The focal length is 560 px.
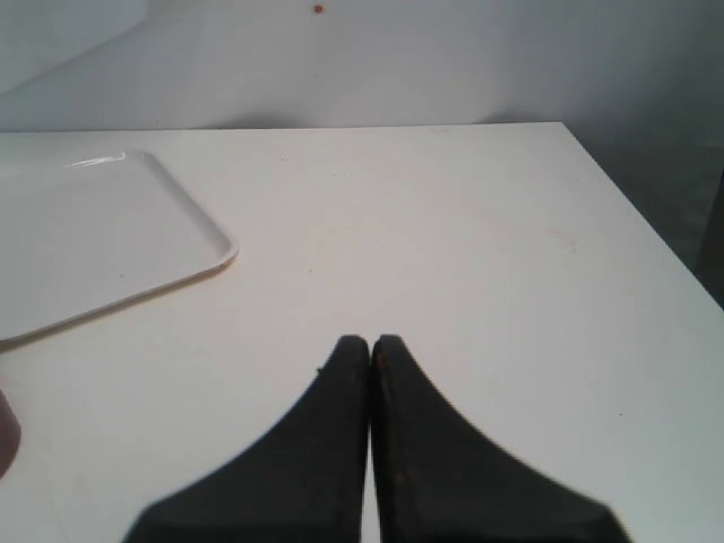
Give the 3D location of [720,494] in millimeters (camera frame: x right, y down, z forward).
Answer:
(182, 125, 284)

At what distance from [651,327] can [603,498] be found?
0.498 ft

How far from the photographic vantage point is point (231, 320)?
0.393m

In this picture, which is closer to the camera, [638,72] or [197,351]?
[197,351]

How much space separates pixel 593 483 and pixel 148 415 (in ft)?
0.806

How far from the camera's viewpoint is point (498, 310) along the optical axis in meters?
0.404

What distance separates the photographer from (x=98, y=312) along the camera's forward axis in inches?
15.73

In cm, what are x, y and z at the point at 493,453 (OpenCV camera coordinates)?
(1.7, 2.6, 7.1)

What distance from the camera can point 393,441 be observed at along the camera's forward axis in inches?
2.97

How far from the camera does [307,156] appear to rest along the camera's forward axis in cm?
62.8

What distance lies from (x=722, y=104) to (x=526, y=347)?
522 mm

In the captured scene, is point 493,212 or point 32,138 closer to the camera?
point 493,212

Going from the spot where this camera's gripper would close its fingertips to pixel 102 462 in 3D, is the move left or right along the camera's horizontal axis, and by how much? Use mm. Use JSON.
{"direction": "left", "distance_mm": 139}

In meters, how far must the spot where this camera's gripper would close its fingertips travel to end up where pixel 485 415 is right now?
0.226

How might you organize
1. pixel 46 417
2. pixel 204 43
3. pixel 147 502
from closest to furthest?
1. pixel 147 502
2. pixel 46 417
3. pixel 204 43

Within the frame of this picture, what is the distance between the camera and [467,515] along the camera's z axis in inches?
2.12

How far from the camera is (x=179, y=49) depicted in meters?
0.635

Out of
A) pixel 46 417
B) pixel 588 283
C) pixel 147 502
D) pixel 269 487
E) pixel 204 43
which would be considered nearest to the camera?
pixel 269 487

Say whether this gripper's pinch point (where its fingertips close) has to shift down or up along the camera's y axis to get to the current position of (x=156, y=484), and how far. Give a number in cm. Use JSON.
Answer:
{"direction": "down", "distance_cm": 8.7}

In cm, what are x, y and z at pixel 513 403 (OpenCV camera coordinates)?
(9.0, 9.2, 33.3)

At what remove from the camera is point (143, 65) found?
643mm

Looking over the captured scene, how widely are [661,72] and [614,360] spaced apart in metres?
0.462

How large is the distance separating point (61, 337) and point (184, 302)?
0.081 meters

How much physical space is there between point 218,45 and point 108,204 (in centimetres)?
23.0

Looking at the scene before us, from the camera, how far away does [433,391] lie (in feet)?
0.299

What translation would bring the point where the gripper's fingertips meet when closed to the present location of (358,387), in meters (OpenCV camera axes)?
(-0.002, -0.011, -0.028)

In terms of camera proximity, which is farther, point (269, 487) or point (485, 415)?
point (485, 415)
